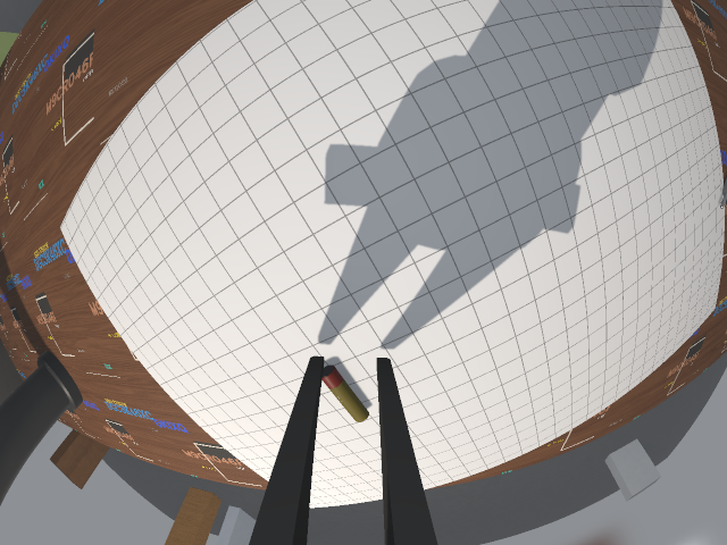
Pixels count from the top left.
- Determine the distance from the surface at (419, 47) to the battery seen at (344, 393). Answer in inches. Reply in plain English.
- ~7.1 inches
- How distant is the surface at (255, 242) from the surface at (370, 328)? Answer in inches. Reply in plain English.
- About 2.9 inches apart.
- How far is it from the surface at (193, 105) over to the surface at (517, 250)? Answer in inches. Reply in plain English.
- About 7.0 inches.
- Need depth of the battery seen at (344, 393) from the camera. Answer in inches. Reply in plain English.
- About 6.0 inches from the camera.
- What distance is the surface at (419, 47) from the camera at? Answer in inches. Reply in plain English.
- It's 3.7 inches away.
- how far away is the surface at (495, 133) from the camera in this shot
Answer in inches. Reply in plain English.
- Around 4.2 inches.
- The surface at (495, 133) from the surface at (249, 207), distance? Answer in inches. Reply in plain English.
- Roughly 4.7 inches.
